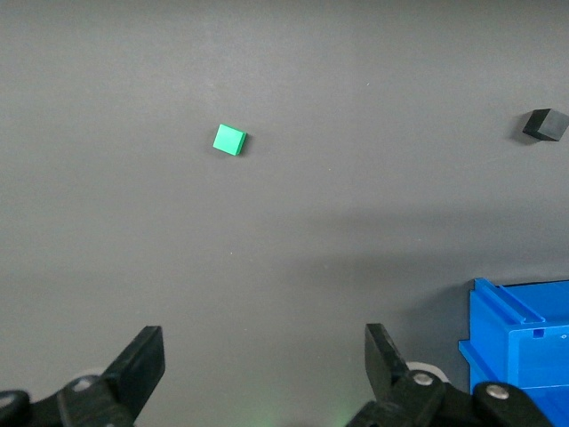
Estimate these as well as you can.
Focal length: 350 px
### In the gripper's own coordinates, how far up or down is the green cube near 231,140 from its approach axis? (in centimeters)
up by 14.4 centimeters

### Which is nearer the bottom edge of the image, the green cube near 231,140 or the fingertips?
the fingertips

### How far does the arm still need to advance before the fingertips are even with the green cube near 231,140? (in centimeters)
35.0 centimeters

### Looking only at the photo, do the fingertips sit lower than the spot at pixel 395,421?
no

